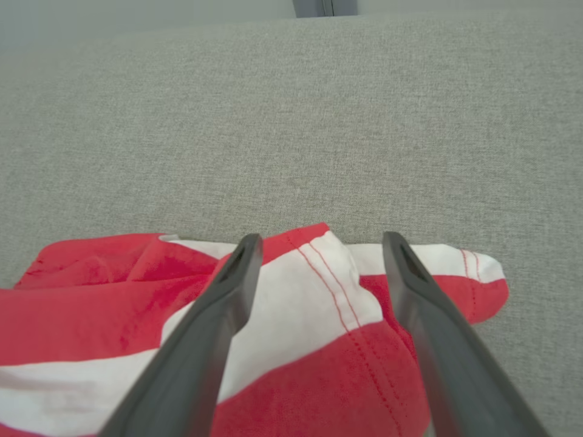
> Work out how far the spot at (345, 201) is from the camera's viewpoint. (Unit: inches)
It's roughly 7.0 in from the lens.
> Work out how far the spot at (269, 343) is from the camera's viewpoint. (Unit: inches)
It's roughly 4.4 in from the lens.
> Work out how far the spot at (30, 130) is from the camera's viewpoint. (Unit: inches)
It's roughly 10.8 in from the lens.
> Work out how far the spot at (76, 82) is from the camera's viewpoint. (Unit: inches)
It's roughly 11.3 in from the lens.
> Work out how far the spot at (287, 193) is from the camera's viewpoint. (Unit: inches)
It's roughly 7.5 in from the lens.
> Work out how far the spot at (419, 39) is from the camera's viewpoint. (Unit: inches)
It's roughly 8.5 in from the lens.
